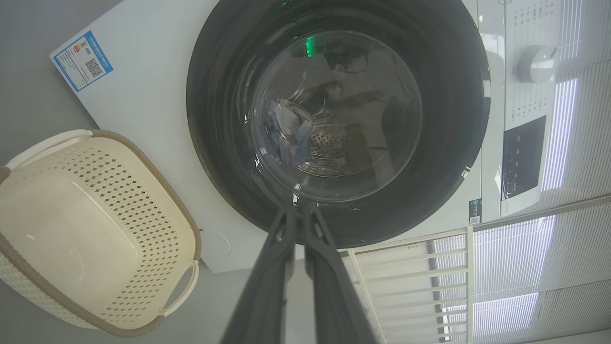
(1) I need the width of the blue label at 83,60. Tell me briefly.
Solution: In reality, the blue label at 83,60 is 2.6 inches wide.
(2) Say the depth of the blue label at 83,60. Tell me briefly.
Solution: Measured from the camera, the blue label at 83,60 is 14.5 inches away.
